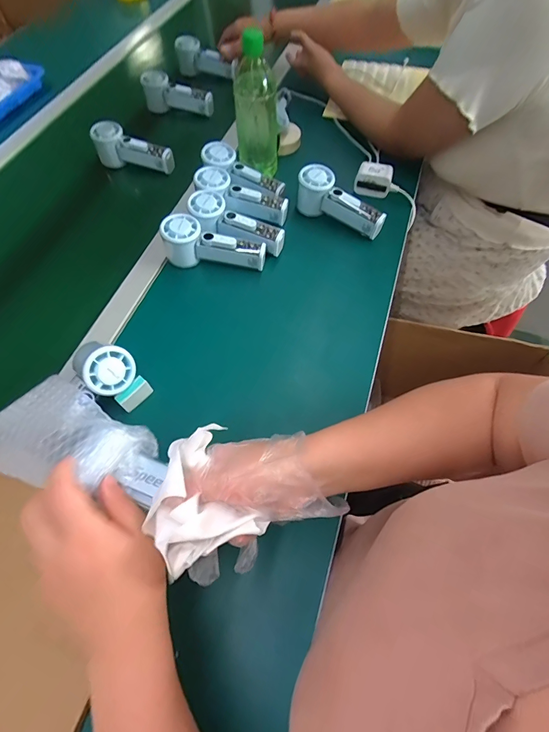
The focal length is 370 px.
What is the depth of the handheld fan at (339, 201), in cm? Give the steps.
Edges: (298, 184), (385, 217)
Physical size: about 14.9 cm
Size in the image = sqrt((385 - 298)^2 + (217 - 184)^2) = 93 px
Depth = focal length * physical size / size in the image = 370 * 14.9 / 93 = 59.3 cm
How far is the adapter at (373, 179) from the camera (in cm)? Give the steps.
Edges: (354, 178), (391, 184)
Physical size: about 6.5 cm
Size in the image = sqrt((391 - 354)^2 + (184 - 178)^2) = 37 px
Depth = focal length * physical size / size in the image = 370 * 6.5 / 37 = 65.0 cm
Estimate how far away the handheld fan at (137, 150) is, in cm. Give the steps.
Edges: (89, 131), (173, 171)
Physical size: about 17.6 cm
Size in the image = sqrt((173 - 89)^2 + (171 - 131)^2) = 93 px
Depth = focal length * physical size / size in the image = 370 * 17.6 / 93 = 70.0 cm
